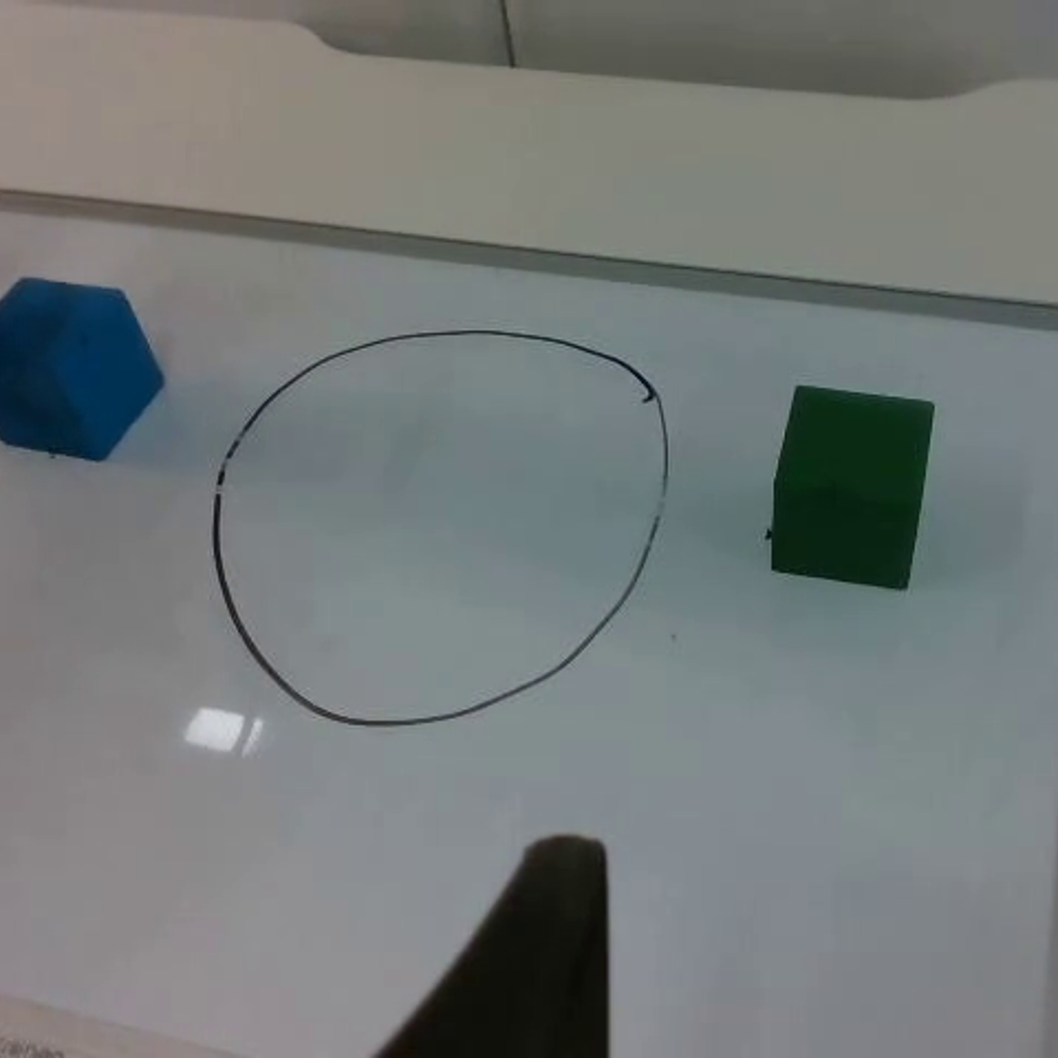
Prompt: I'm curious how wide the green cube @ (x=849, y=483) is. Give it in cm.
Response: That'd be about 4.8cm.

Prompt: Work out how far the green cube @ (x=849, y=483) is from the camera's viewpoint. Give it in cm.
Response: The camera is 44.5cm from the green cube @ (x=849, y=483).

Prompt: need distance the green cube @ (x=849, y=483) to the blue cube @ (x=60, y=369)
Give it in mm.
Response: That's roughly 303mm.

